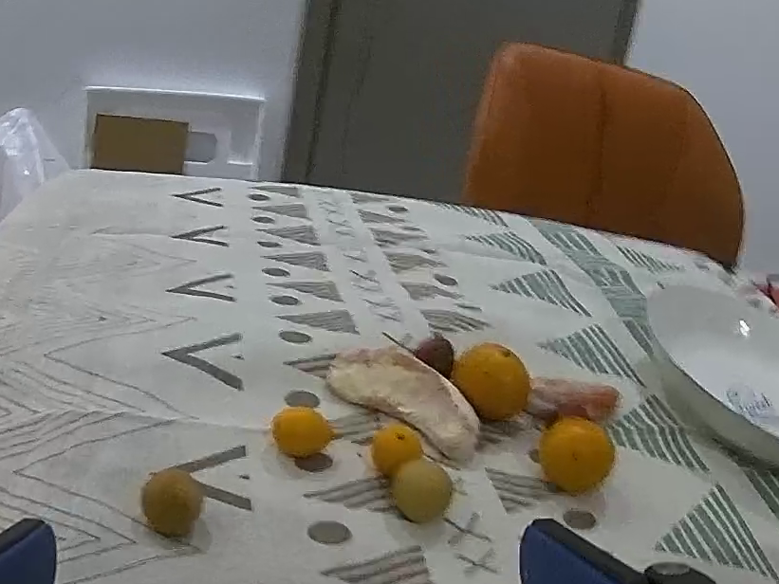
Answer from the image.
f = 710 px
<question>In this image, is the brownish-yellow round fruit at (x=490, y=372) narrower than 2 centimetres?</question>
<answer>No.</answer>
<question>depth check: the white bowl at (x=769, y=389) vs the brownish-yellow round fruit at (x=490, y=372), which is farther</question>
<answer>The white bowl.</answer>
